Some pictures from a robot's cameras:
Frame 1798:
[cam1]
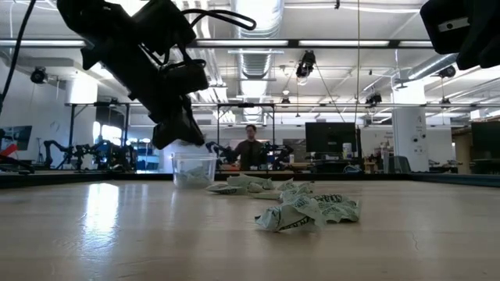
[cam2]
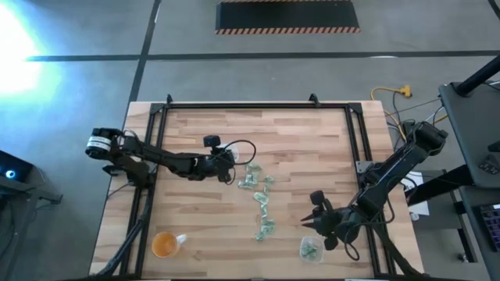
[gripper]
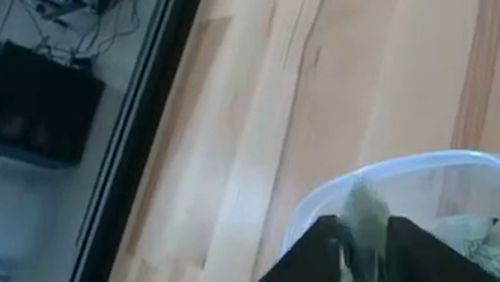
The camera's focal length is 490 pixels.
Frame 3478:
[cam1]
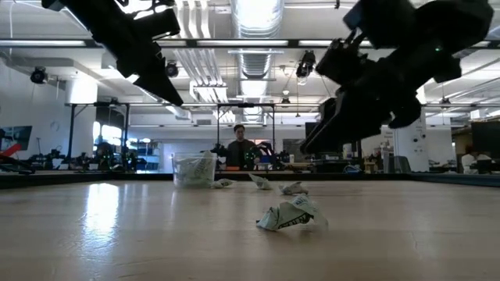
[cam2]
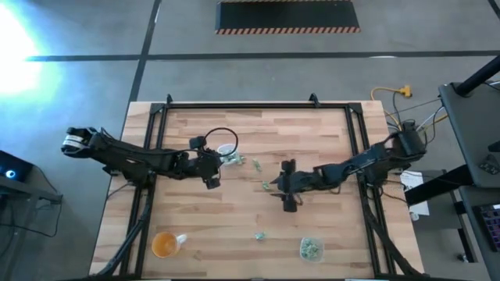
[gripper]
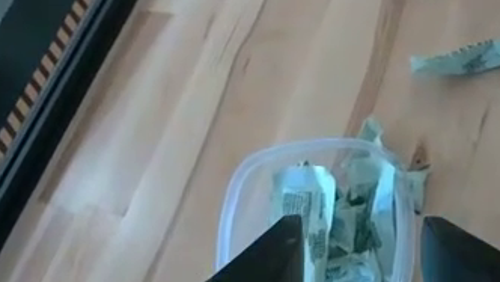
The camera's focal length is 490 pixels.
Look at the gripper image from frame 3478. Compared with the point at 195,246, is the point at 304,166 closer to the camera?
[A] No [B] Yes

B

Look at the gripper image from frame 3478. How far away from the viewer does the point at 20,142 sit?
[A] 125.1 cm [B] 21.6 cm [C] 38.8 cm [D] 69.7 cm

C

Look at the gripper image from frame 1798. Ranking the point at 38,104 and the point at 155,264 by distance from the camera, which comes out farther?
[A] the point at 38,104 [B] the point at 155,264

A

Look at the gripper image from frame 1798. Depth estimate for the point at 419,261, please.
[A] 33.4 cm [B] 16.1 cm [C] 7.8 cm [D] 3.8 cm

C

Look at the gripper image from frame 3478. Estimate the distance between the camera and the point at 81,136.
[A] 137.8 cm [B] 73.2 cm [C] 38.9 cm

C

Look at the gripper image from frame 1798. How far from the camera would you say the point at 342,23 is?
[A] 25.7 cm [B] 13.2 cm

A

